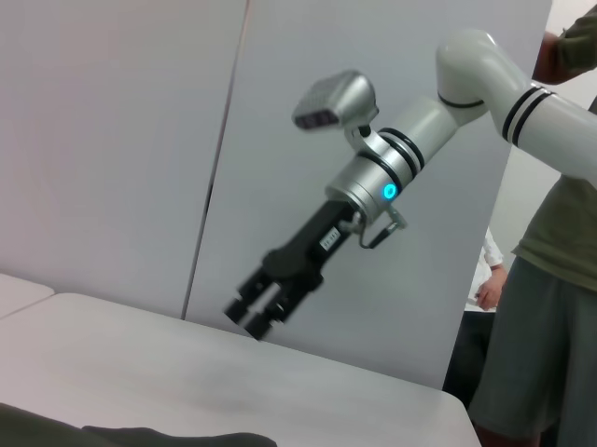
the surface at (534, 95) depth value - 510 millimeters
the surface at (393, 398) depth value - 720 millimeters
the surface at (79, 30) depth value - 785 millimeters
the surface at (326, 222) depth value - 539 millimeters
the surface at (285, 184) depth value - 787 millimeters
